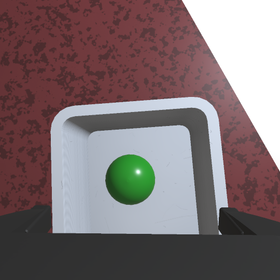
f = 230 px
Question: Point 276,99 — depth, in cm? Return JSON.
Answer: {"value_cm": 20.8}

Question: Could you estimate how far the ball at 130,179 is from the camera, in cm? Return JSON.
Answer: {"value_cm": 16.2}

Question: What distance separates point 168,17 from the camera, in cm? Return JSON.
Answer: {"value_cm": 22.1}

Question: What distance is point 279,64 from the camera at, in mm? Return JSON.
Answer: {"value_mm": 211}

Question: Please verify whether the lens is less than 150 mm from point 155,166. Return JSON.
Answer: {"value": false}

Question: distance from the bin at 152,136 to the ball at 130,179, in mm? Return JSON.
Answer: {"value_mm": 56}

